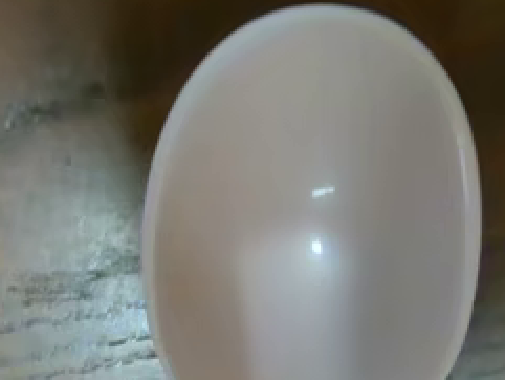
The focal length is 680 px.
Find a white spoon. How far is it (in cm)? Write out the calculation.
Location: (313, 215)
Endpoints: (151, 327), (466, 327)
Size in the image = 466 - 151 = 315 px
True size ≈ 3.4 cm
Distance = focal length * true size / size in the image = 680 * 3.4 / 315 = 7.3 cm
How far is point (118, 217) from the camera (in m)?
0.07
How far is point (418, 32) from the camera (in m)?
0.06
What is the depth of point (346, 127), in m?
0.06
